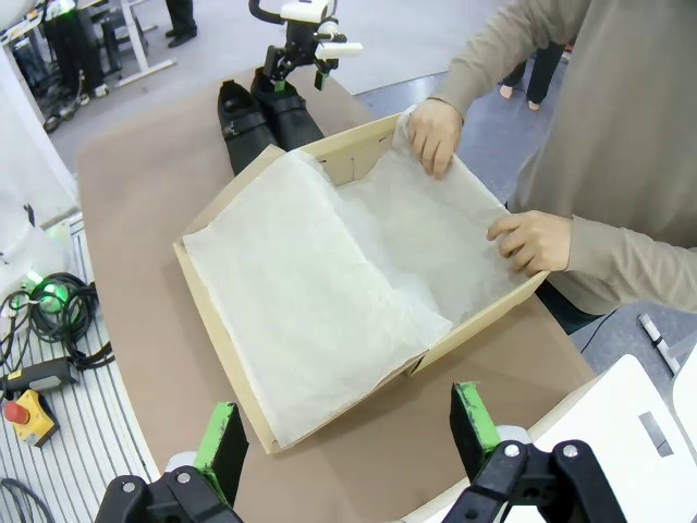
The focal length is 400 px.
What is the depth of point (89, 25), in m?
1.895
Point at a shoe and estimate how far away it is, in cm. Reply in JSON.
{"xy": [247, 135], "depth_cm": 67.1}
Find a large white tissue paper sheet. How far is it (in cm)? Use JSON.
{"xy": [334, 286], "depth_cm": 45.9}
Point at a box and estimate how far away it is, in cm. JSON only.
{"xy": [350, 153], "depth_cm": 59.9}
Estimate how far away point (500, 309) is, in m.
0.478
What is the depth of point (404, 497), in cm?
42.8
